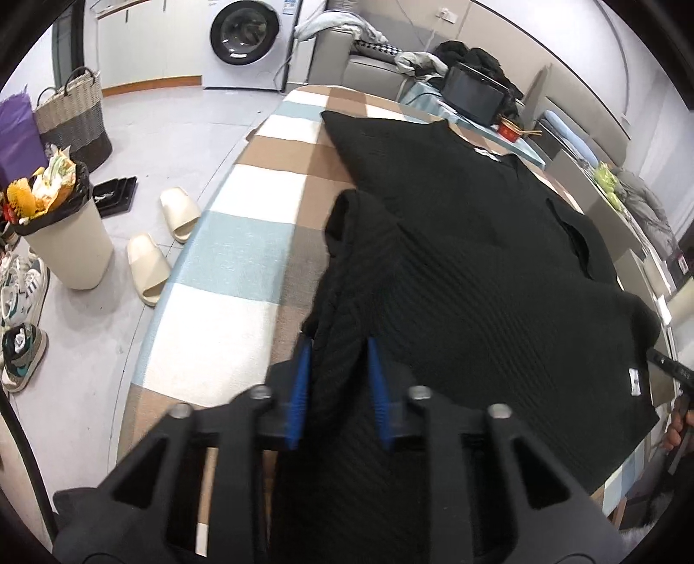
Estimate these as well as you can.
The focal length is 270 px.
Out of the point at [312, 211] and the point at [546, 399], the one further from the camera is the point at [312, 211].
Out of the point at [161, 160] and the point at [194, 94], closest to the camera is the point at [161, 160].
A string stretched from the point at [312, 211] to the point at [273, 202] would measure 36 millimetres.
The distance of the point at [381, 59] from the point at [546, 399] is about 1907 millimetres.
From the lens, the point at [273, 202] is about 227 millimetres away.
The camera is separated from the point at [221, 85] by 1578 millimetres.
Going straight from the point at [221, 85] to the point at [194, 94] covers 223 millimetres.
